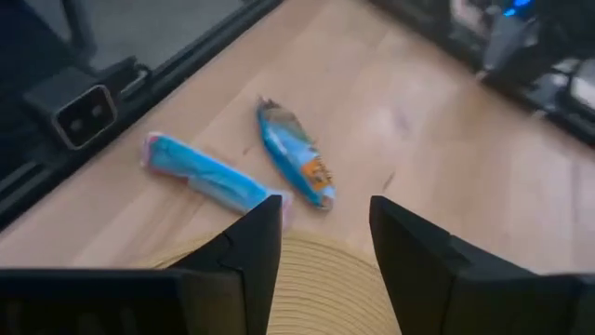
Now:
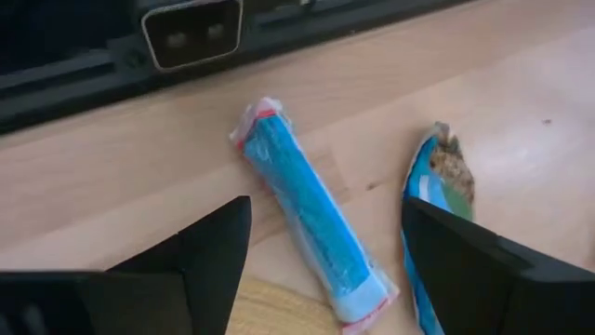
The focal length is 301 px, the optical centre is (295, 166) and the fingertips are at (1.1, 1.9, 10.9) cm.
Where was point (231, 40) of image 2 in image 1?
[110, 112]
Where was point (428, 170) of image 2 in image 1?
[267, 123]
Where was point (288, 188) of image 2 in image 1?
[189, 168]
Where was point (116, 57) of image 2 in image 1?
[40, 159]
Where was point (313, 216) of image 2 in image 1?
[212, 174]
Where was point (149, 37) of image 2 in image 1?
[62, 129]
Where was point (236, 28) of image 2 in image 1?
[109, 104]
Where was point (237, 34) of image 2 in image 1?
[112, 108]
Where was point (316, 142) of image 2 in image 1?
[201, 143]
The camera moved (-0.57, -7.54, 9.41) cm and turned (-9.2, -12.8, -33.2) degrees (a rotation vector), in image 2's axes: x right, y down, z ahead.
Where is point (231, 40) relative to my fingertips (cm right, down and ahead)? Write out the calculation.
Match in image 1: (110, 112)
Lens distortion: small
Without the rotation = (110, 112) rotated by (9.2, 12.8, 33.2) degrees = (250, -4)
Disparity in y = -4 - 40 = -44 px
Pixels from centre = -4 - 166 = -170 px
Depth = (focal length × move down - pixels from centre × move ahead) / disparity = (301 × (-7.54) - (-170) × 9.41) / (-44) = (-2269.54 - (-1599.7)) / (-44) = -669.84 / (-44) = 15.2 cm
Right of the camera = (x - centre x) × depth / focal length = (231 - 295) × 15.2 / 301 = -3.2 cm
Down from the camera = (y - centre y) × depth / focal length = (40 - 166) × 15.2 / 301 = -6.4 cm
Offset = (right, down, depth) - fingertips = (-3.2, -6.4, 15.2) - (1.1, 1.9, 10.9) = (-4.3, -8.3, 4.3) cm
Between the fingers? no
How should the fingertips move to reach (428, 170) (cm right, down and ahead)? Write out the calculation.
Match in image 1: (267, 123)
Lens distortion: small
Without the rotation = (267, 123) rotated by (9.2, 12.8, 33.2) degrees = (375, 84)
Disparity in y = 84 - 170 = -86 px
Pixels from centre = 84 - 166 = -82 px
Depth = (focal length × move down - pixels from centre × move ahead) / disparity = (301 × (-7.54) - (-82) × 9.41) / (-86) = (-2269.54 - (-771.62)) / (-86) = -1497.92 / (-86) = 17.4 cm
Right of the camera = (x - centre x) × depth / focal length = (428 - 295) × 17.4 / 301 = 7.7 cm
Down from the camera = (y - centre y) × depth / focal length = (170 - 166) × 17.4 / 301 = 0.2 cm
Offset = (right, down, depth) - fingertips = (7.7, 0.2, 17.4) - (1.1, 1.9, 10.9) = (6.6, -1.7, 6.5) cm
Between the fingers? no
